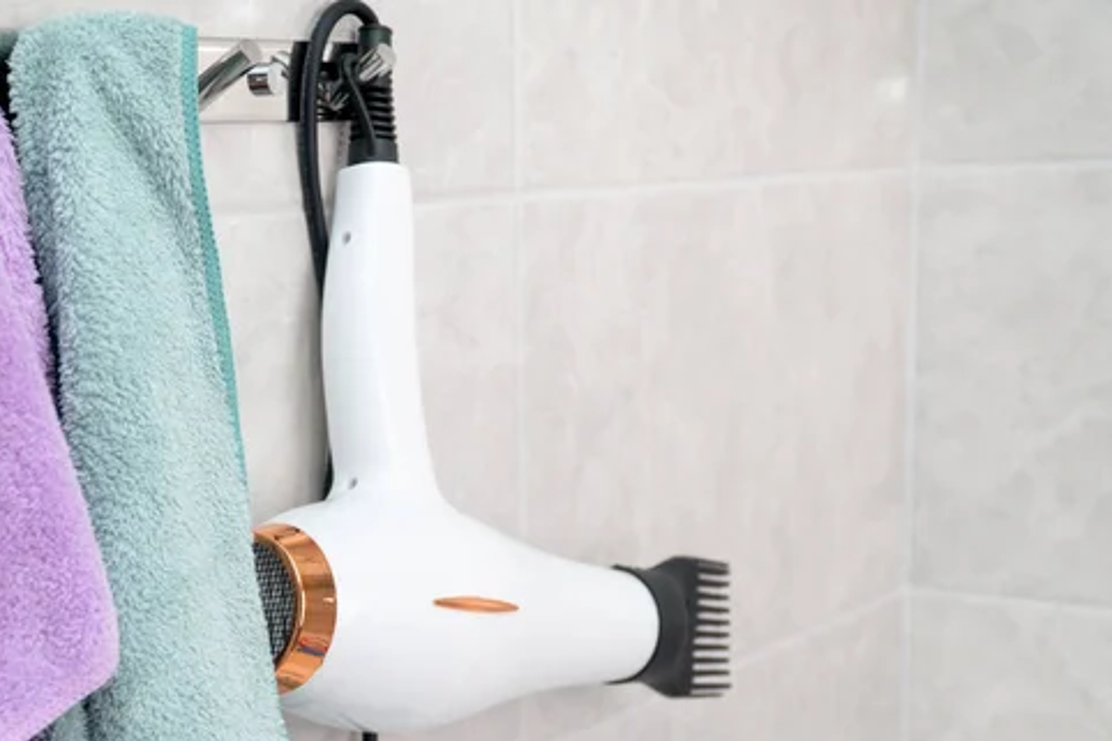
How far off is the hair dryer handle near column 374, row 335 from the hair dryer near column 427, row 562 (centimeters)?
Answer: 9.8
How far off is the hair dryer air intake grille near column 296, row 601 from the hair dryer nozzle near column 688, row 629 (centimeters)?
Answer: 24.9
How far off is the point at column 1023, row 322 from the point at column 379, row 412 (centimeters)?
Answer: 58.7
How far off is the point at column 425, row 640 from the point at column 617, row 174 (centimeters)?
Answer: 33.1
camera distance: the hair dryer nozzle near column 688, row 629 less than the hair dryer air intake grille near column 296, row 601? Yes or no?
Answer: no
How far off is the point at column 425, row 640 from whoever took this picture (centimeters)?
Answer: 109.9
